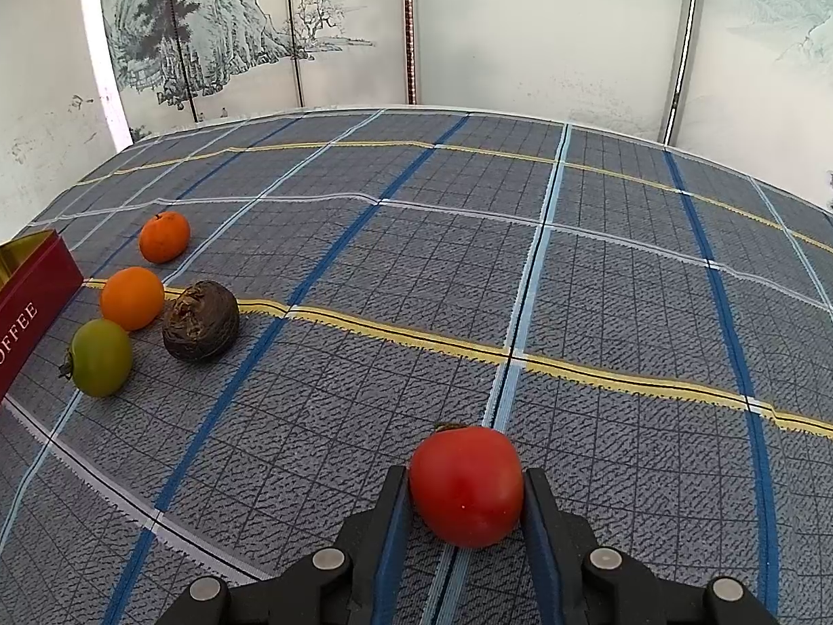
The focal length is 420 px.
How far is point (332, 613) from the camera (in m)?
0.065
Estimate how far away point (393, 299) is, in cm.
18.4
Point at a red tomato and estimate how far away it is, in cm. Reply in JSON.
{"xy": [466, 484], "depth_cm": 10.0}
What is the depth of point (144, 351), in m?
0.164
